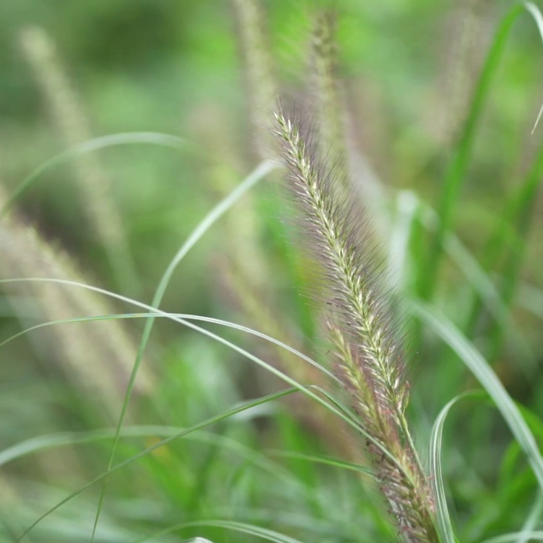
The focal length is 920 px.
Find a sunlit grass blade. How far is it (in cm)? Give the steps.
Pixel: (164, 285)
Edge pixels: (92, 537), (266, 161)
Size in the image = √((266 − 92)² + (537 − 161)²) = 414 px
Actual size ≈ 15.0 cm
Depth = focal length × actual size ÷ size in the image = 920 × 15.0 ÷ 414 = 33.3 cm
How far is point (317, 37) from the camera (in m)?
0.355
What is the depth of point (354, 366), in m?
0.261
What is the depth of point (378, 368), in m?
0.260
